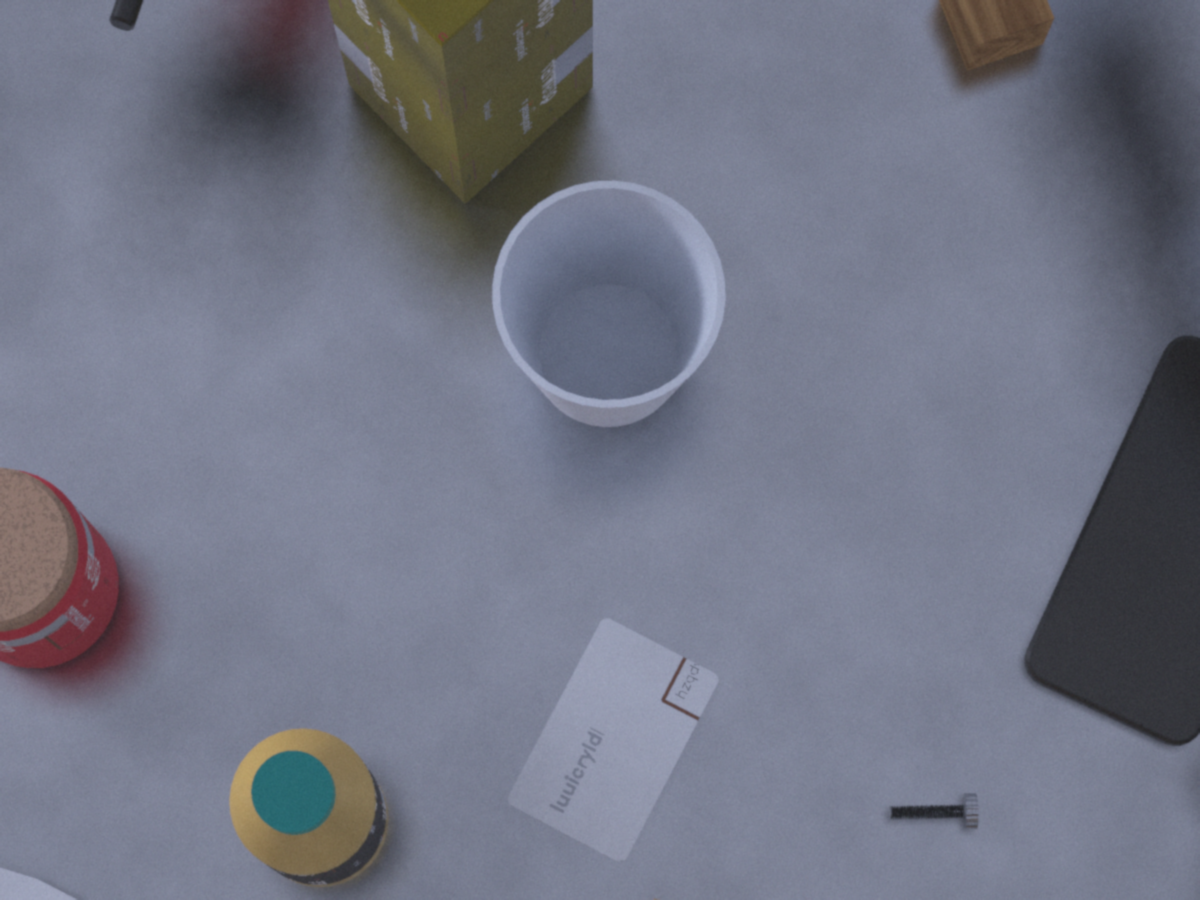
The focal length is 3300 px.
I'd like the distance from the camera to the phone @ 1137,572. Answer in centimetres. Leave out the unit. 134
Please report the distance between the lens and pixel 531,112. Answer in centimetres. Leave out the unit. 134
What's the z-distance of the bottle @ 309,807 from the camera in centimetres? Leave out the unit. 120
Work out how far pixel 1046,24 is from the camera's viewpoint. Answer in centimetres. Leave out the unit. 137
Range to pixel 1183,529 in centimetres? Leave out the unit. 135
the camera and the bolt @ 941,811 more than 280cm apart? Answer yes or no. No.
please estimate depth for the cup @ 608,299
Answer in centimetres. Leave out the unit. 137
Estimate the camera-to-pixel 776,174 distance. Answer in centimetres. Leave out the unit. 138
